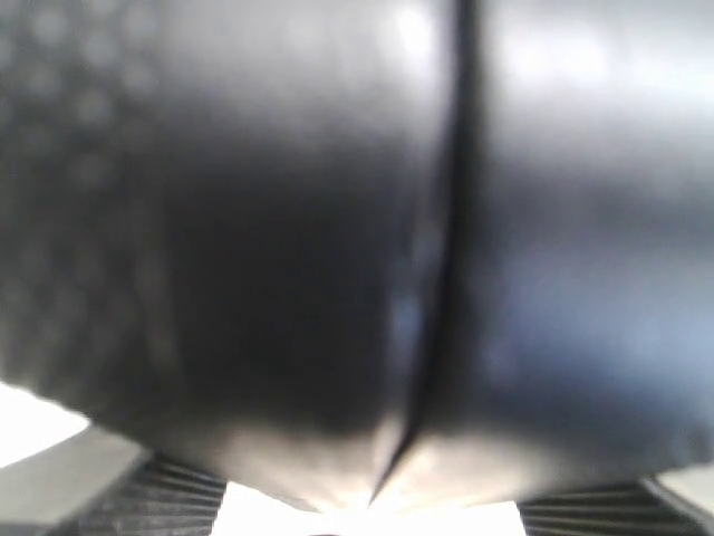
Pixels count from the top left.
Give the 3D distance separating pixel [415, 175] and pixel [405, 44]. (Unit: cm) 1.2 centimetres
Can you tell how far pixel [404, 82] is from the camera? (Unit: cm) 4.9 centimetres
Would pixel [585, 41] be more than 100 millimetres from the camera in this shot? no
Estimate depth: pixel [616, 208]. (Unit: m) 0.049 metres
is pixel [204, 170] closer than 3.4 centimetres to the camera no
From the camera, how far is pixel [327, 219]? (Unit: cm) 5.2 centimetres
